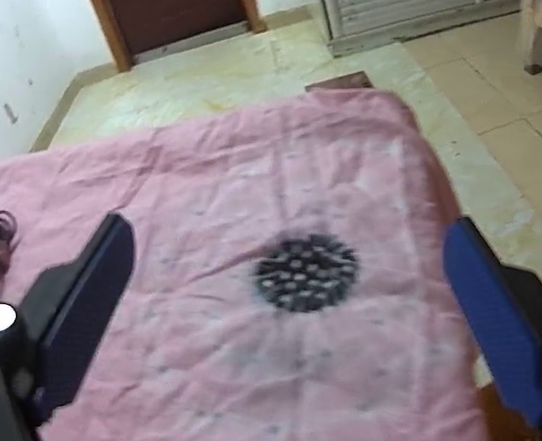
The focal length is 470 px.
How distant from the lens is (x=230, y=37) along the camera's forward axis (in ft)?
8.407

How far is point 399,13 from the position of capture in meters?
1.942

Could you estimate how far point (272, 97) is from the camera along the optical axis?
195.0 centimetres

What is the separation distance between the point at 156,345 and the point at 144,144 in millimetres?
179

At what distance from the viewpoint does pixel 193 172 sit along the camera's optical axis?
322 mm

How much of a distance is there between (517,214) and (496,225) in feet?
0.225

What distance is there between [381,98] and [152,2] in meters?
2.531

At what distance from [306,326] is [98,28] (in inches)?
107.52

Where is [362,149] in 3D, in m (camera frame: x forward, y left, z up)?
(0.292, -0.058, 0.044)

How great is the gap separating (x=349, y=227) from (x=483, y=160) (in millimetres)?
1246

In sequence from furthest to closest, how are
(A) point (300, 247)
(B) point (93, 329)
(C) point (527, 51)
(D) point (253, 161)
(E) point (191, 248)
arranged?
(C) point (527, 51) → (D) point (253, 161) → (E) point (191, 248) → (A) point (300, 247) → (B) point (93, 329)

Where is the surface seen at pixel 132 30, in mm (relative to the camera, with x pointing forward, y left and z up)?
(2533, 836, 1090)

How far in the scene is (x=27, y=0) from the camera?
84.00 inches

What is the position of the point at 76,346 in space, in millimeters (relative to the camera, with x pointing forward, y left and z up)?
(84, 37, -26)

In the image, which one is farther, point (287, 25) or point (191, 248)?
point (287, 25)

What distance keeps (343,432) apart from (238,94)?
198.1 cm

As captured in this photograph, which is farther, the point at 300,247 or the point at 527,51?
the point at 527,51

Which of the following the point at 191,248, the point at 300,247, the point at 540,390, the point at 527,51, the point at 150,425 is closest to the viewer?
the point at 540,390

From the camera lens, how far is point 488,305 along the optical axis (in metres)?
0.091

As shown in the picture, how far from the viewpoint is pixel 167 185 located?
319mm

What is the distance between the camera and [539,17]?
134.3 cm

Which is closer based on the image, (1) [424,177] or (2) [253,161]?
(1) [424,177]

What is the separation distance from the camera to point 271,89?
2.002 m
